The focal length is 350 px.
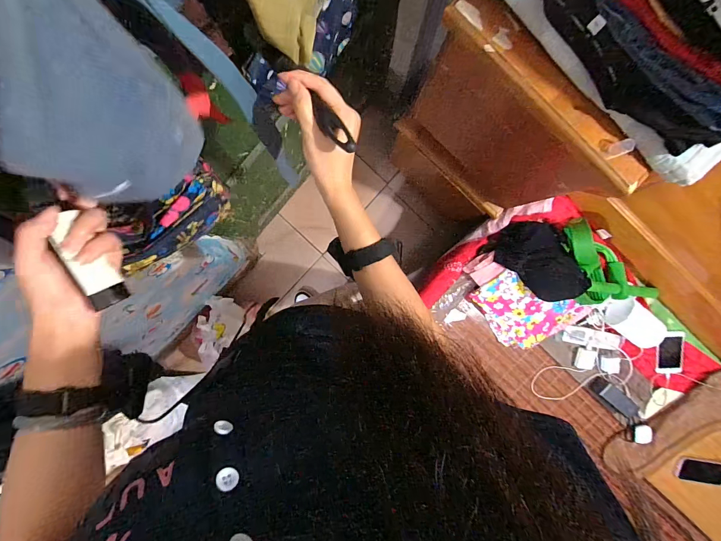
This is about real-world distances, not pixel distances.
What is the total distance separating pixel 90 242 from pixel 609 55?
0.658 meters

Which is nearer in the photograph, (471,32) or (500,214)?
(471,32)

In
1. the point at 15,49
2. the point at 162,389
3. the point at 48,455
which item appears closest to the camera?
the point at 15,49

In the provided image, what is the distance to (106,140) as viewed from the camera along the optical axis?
282mm

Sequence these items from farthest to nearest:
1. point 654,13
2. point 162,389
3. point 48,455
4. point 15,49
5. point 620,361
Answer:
point 162,389
point 620,361
point 654,13
point 48,455
point 15,49

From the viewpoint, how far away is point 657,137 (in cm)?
48.5

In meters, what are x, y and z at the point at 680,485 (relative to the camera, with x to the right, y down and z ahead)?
(0.889, 0.597, 0.963)

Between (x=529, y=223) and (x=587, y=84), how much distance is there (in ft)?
1.537

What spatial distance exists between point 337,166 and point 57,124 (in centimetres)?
24.9

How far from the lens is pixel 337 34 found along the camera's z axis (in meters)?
0.643

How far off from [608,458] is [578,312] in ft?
1.513

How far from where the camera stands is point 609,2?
430mm

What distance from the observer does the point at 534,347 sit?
0.996 meters

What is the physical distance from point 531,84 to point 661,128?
18.3 cm

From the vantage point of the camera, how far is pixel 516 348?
100.6 centimetres

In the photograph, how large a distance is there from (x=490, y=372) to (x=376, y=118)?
0.968 m

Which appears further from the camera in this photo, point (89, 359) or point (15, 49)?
point (89, 359)

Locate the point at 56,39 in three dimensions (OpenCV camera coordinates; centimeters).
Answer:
(-19.7, -15.0, 22.6)

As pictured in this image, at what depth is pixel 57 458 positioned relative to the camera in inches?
13.60

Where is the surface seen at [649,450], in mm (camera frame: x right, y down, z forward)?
(808, 502, 969)

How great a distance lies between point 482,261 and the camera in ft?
3.220

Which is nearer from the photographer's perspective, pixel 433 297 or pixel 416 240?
pixel 433 297

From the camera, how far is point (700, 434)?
36.62 inches
